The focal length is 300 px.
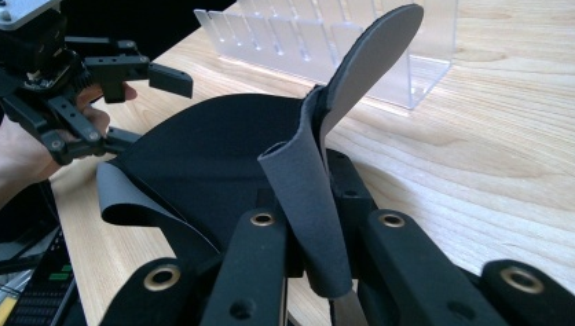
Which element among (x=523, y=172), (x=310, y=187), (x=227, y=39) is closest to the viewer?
(x=310, y=187)

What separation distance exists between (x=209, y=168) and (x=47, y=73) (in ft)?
0.572

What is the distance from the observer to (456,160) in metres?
0.195

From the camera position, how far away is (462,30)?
0.276 m

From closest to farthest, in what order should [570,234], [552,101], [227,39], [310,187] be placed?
[310,187] < [570,234] < [552,101] < [227,39]

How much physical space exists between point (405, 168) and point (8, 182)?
35.3 cm

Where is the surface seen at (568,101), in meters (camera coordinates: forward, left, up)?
(0.196, -0.184, 0.041)

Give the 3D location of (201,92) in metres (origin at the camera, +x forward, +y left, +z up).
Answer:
(0.363, 0.106, 0.086)

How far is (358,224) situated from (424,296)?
0.030 meters

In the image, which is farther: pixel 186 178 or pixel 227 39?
pixel 227 39

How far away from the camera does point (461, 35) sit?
0.272m

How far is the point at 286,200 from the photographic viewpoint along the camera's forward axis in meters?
0.071

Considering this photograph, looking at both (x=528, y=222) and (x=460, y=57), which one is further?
(x=460, y=57)

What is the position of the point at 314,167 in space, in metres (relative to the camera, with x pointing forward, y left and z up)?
(0.069, -0.006, -0.001)

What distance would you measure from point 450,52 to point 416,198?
13.8 cm

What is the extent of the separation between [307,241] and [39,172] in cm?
32.6

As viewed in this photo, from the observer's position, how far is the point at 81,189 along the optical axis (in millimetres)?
315

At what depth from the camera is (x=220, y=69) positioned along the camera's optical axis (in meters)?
0.387

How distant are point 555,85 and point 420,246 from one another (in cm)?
22.3

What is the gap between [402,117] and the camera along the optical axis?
0.233 m

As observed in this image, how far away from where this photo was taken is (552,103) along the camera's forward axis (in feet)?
0.651

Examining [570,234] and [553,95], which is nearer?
[570,234]

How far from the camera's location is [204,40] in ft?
1.539
